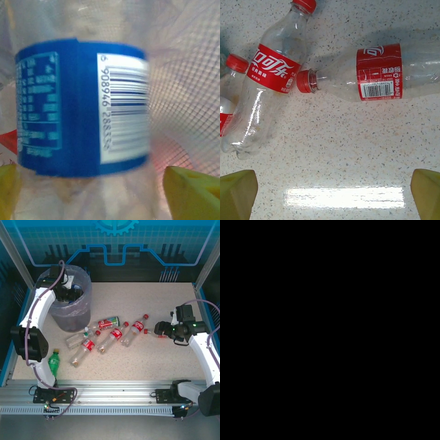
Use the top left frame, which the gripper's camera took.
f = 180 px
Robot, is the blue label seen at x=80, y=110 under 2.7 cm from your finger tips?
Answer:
No.
